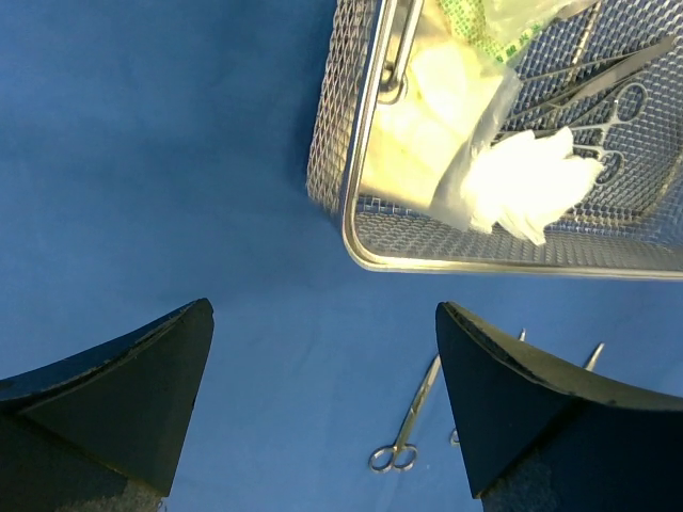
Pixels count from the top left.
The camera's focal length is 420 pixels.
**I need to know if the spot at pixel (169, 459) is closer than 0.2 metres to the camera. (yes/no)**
yes

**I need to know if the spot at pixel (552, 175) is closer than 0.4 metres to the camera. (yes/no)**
yes

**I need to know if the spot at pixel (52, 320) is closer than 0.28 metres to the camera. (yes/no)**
yes

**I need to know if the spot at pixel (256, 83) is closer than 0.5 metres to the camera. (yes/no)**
yes

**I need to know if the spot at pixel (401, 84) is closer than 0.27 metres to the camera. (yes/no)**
yes

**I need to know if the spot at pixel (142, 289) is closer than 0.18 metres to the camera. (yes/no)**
no

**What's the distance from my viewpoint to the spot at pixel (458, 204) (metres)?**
0.247 metres

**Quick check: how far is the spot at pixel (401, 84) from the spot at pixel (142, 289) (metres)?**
0.168 metres

